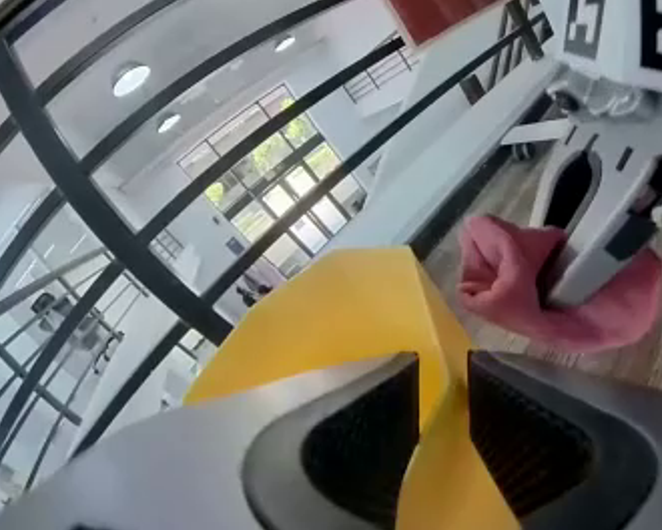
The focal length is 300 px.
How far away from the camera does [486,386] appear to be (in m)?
0.086

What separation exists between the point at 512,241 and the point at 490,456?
0.340 feet

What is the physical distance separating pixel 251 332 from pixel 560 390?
221 millimetres

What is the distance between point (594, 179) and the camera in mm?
111

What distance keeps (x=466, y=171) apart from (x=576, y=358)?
0.505 meters

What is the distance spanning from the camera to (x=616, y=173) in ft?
0.307

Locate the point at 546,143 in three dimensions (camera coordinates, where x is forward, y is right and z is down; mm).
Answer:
(584, 525, -299)

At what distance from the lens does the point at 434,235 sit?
645 mm

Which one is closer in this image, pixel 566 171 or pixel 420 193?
pixel 566 171

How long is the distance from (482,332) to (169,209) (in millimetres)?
603

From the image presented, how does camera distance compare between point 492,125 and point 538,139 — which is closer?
point 538,139

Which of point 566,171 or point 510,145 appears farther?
point 510,145

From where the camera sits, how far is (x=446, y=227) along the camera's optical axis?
65.0 cm

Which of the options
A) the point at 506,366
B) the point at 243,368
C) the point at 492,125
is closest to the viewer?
the point at 506,366

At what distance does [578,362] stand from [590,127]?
295 mm

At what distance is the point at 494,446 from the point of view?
85 millimetres

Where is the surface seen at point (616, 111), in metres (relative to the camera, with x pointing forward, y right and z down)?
(0.085, 0.126, -0.068)

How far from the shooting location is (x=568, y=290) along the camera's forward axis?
124 millimetres

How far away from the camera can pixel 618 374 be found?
0.766 feet

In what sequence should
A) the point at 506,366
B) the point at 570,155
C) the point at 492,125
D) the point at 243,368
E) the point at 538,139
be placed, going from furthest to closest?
the point at 492,125
the point at 538,139
the point at 243,368
the point at 570,155
the point at 506,366

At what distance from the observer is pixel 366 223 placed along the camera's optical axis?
0.771 meters

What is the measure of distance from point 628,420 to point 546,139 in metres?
0.729

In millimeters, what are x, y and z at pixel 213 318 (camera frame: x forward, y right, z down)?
(666, -246, 112)
